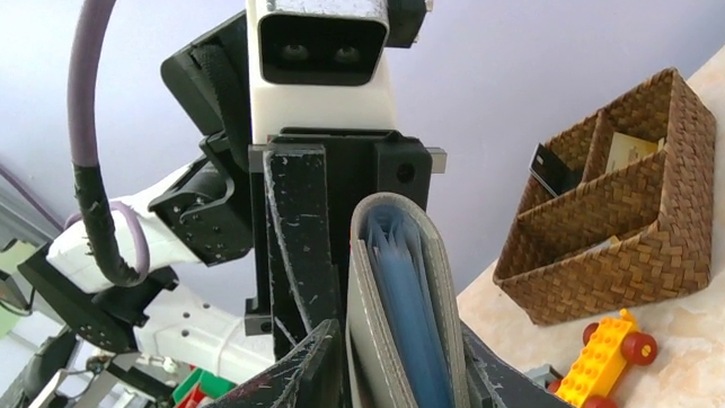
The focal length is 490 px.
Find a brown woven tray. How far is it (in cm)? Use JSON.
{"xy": [643, 204], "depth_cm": 49.3}
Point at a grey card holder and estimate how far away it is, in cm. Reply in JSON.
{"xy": [404, 331], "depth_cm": 11.0}
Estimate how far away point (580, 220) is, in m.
0.540
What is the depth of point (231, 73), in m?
0.235
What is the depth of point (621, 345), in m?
0.407
